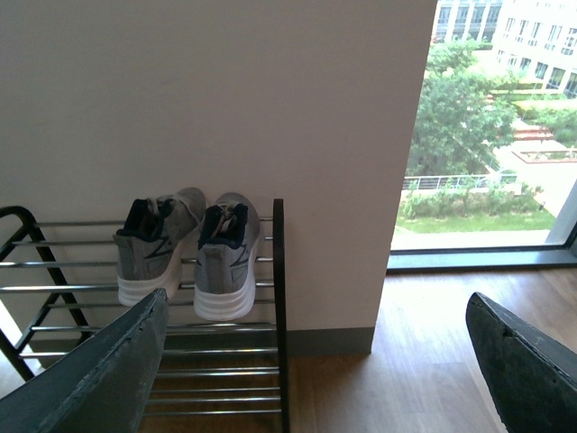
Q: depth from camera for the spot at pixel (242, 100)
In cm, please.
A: ~56.0 cm
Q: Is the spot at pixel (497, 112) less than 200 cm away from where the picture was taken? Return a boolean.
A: true
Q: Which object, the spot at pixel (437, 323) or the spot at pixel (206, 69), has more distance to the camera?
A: the spot at pixel (437, 323)
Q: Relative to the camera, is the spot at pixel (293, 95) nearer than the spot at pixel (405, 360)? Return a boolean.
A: true
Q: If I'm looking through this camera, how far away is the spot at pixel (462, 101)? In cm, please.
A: ~101.2 cm
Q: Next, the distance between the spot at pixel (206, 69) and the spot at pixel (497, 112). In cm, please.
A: ~89.3 cm
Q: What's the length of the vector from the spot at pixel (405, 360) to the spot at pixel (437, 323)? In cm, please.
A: ~18.8 cm
